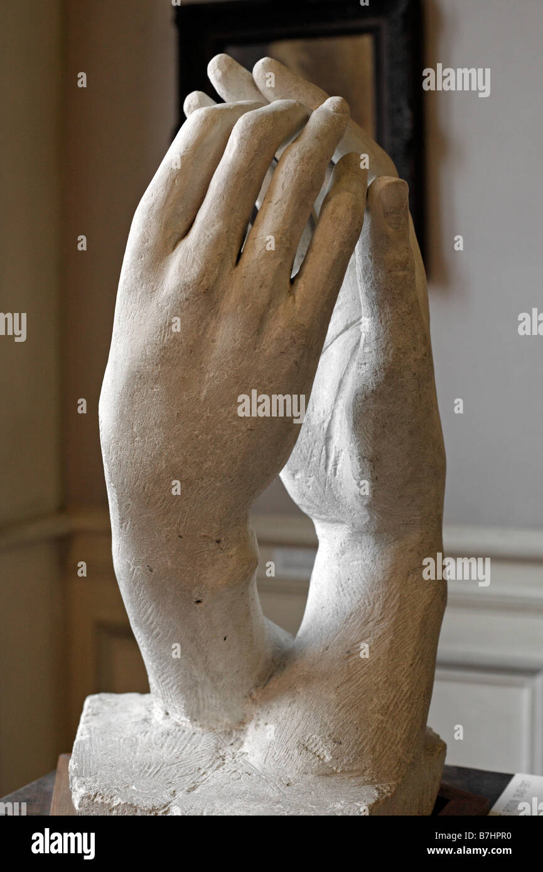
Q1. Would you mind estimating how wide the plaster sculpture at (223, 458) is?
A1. 28 cm.

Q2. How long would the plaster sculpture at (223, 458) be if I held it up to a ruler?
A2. 62 cm.

